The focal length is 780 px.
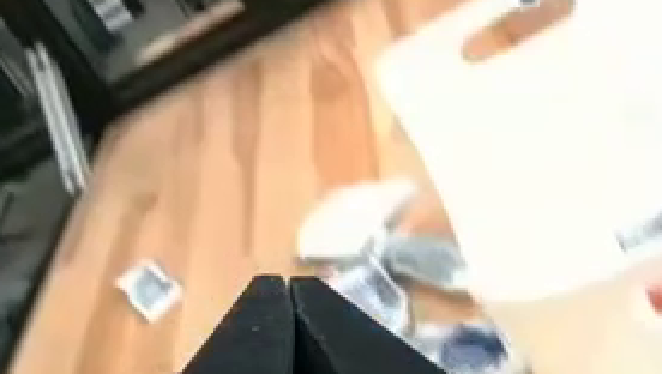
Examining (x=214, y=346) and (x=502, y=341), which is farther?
(x=502, y=341)

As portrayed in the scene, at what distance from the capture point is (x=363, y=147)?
1.631 feet

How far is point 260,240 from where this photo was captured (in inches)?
18.61

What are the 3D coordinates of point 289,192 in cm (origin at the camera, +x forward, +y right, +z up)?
(49.8, -2.8, -0.4)

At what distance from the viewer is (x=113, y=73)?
2.677ft

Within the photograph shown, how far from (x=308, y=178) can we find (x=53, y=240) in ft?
0.853

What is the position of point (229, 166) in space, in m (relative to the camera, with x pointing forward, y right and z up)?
(0.574, -0.077, 0.015)

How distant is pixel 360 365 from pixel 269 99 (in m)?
0.561

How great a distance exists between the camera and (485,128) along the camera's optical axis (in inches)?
15.97

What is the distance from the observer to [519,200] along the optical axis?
0.379m

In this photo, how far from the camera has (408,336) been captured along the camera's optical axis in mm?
346

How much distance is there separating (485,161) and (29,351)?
1.056 ft

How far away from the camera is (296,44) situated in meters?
0.699

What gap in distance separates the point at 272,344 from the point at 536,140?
0.343m

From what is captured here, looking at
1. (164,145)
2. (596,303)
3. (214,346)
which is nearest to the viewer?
(214,346)

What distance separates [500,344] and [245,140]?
0.324m

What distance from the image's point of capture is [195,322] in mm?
437

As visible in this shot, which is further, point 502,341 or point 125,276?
point 125,276

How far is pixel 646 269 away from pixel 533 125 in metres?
0.200

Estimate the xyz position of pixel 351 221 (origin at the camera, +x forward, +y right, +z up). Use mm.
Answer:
(432, 9, -19)

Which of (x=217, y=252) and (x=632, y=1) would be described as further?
(x=217, y=252)

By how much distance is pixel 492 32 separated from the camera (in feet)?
1.268

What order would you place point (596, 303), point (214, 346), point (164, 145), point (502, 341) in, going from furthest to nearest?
point (164, 145) → point (502, 341) → point (596, 303) → point (214, 346)
